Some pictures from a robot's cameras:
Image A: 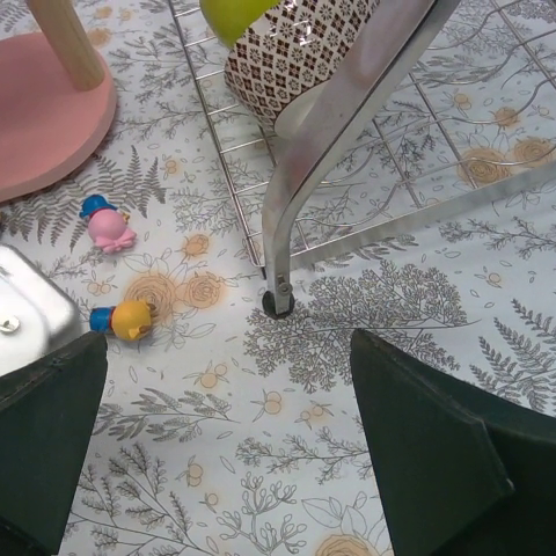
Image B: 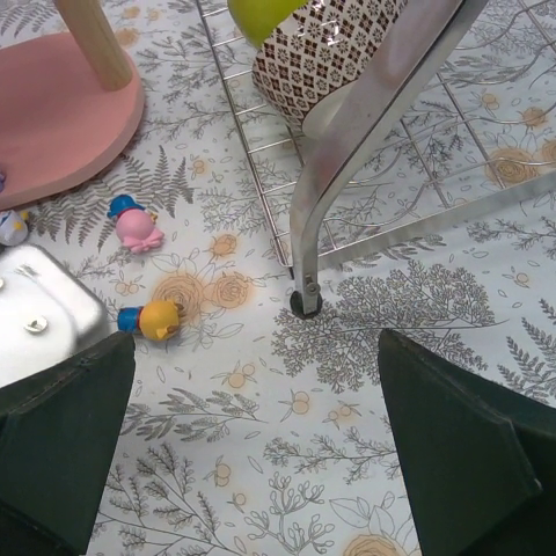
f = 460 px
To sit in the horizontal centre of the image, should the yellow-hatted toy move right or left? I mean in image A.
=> Right.
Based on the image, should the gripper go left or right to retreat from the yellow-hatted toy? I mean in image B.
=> Right.
